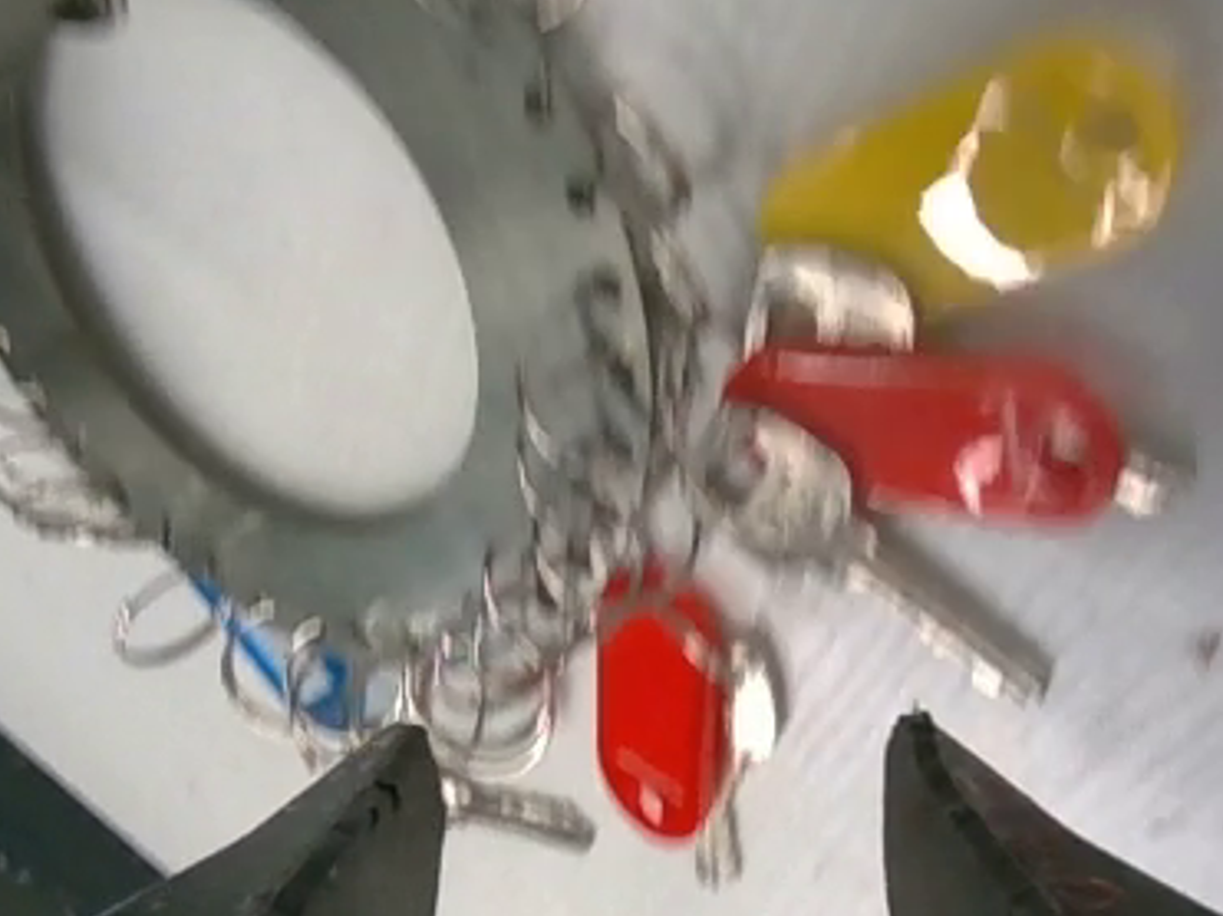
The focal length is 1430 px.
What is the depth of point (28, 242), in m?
0.24
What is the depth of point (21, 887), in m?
0.40
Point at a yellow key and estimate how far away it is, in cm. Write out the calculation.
Pixel: (984, 189)
Opposite edges: (849, 251), (1171, 99)
Apparent span = √((1171 − 849)² + (251 − 99)²) = 356 px
Actual span ≈ 3.7 cm
Depth = focal length × actual span / apparent span = 1430 × 3.7 / 356 = 14.9 cm
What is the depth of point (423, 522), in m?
0.22
